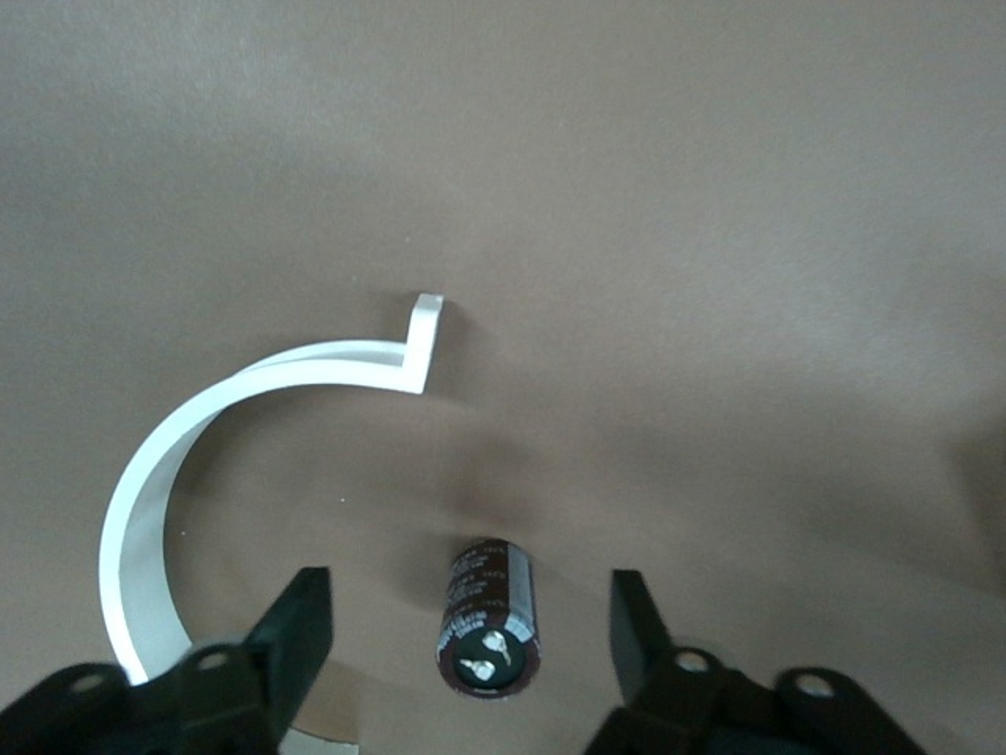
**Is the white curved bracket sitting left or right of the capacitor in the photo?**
left

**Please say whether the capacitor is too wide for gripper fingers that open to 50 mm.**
Nope.

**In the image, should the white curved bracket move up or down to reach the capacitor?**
down

